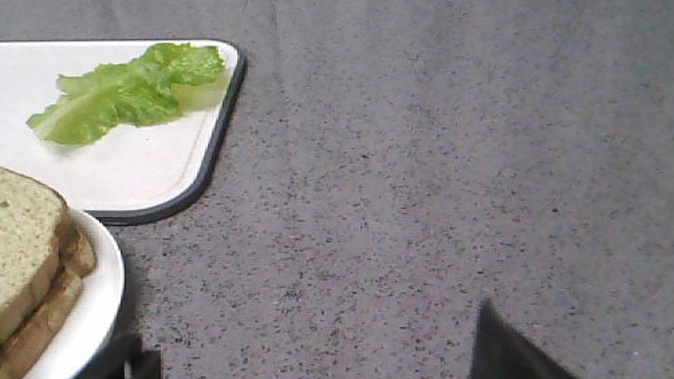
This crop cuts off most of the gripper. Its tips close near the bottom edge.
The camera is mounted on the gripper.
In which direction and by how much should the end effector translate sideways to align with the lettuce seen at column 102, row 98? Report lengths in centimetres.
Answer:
left by 15.2
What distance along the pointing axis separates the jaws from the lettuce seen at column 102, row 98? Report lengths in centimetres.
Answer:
38.9
